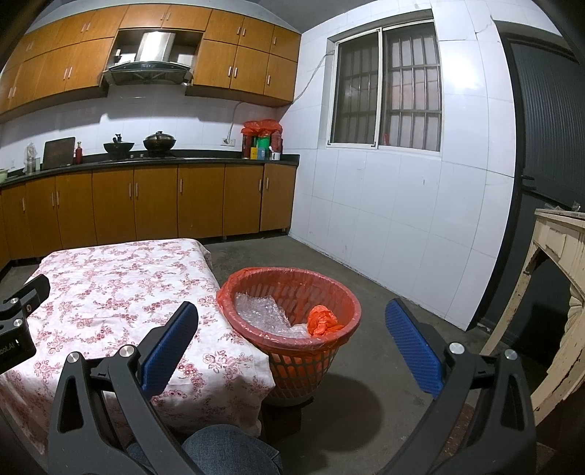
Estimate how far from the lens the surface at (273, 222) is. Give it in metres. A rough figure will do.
approx. 2.31 metres
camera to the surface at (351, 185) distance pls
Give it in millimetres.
approx. 1706 millimetres
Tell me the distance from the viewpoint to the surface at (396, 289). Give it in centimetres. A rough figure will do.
approx. 145 centimetres
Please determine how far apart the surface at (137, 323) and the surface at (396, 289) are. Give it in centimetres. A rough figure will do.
approx. 154 centimetres
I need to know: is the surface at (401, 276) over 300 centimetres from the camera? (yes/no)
no
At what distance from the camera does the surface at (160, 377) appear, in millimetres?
approx. 66 millimetres
